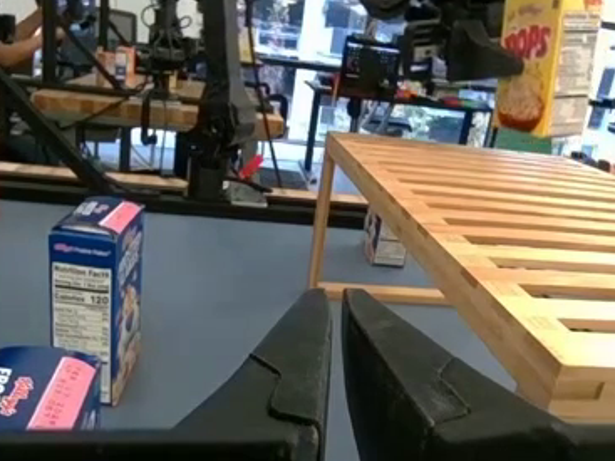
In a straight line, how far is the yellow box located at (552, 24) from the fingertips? 0.430 m
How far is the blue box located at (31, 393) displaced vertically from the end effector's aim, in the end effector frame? Down by 0.058 m
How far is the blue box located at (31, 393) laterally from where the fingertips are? Left by 0.095 m
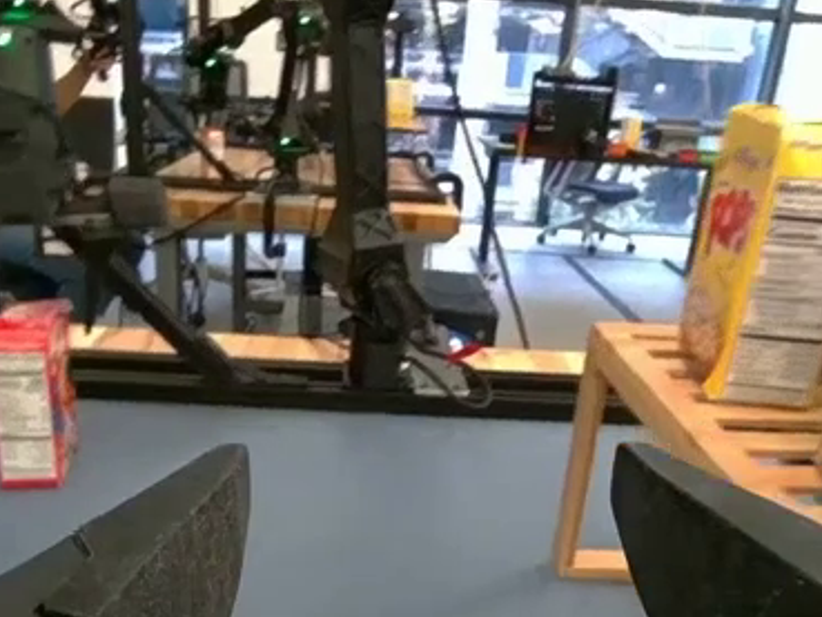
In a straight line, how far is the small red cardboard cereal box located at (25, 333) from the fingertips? 0.446 m
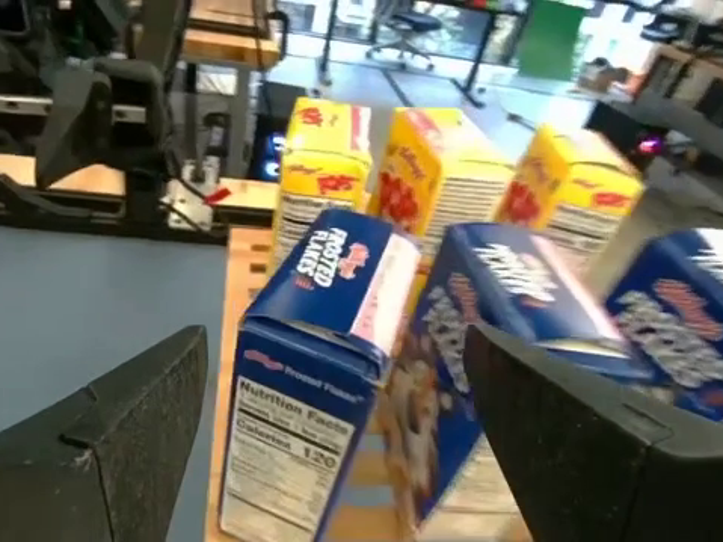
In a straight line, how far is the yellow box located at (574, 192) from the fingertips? 0.216 m
